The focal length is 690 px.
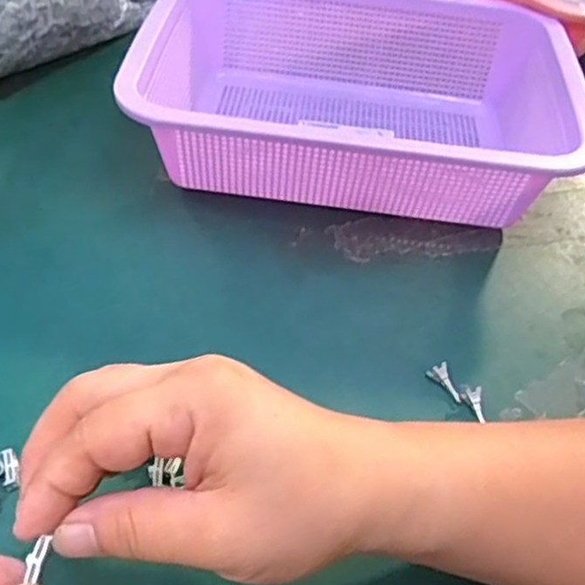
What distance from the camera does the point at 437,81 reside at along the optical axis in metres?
0.50

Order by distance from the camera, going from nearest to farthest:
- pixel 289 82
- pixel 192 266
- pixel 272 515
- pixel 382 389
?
pixel 272 515, pixel 382 389, pixel 192 266, pixel 289 82

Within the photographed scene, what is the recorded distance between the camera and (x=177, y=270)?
375 millimetres

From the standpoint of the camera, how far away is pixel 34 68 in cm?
48.9

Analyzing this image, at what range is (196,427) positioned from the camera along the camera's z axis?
0.673 ft

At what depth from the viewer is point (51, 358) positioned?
1.089 feet

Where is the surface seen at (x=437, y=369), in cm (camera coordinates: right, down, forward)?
(7.1, 3.8, 34.0)

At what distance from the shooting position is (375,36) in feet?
1.60

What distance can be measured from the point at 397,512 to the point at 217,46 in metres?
0.38

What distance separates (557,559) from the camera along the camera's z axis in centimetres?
23.0

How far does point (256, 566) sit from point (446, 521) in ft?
0.20

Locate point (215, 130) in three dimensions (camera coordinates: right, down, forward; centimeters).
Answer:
(-4.0, -8.4, 35.3)

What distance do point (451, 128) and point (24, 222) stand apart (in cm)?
29.3

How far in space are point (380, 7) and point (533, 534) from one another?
373 millimetres

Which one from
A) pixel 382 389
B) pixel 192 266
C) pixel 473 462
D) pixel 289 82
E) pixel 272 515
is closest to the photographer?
pixel 272 515

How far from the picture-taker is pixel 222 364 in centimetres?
21.6

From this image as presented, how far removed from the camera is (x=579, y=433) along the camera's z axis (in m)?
0.25

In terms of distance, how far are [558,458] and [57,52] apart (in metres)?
0.43

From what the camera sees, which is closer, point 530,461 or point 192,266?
point 530,461

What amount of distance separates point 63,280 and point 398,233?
7.64 inches

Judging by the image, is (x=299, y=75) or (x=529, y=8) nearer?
(x=529, y=8)

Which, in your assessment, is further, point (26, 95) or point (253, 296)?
point (26, 95)

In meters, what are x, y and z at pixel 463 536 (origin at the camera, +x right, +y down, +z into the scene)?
(0.054, 0.078, 0.222)
